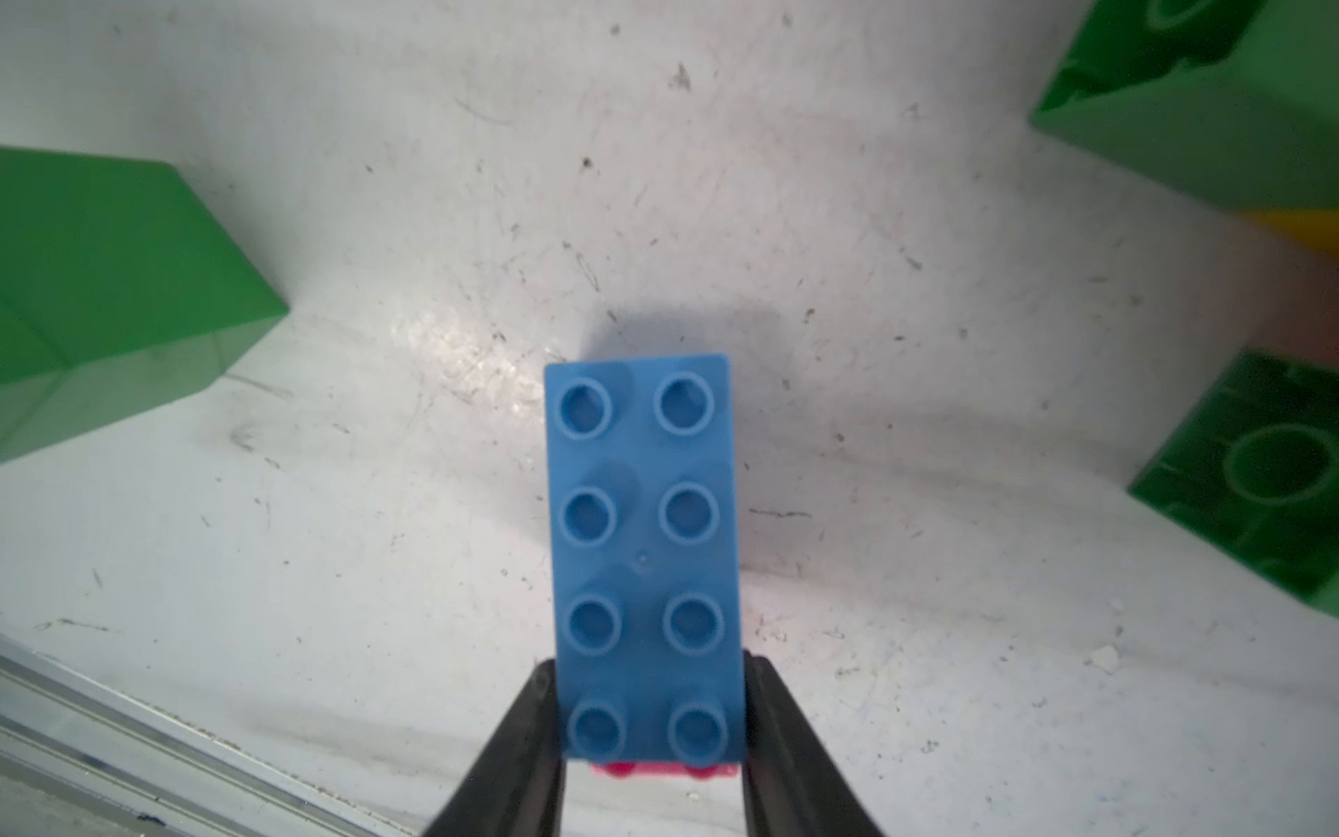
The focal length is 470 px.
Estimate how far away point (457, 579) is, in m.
0.119
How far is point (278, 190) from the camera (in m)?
0.089
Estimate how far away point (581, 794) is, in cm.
14.6
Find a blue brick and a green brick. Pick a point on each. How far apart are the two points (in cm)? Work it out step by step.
Blue brick: pixel (644, 530), depth: about 7.6 cm
Green brick: pixel (137, 300), depth: about 7.3 cm
Offset across the image: about 8.6 cm
Depth offset = 7.6 - 7.3 = 0.3 cm
Total distance = sqrt(offset across the image^2 + depth offset^2) = sqrt(8.6^2 + 0.3^2) = 8.6 cm
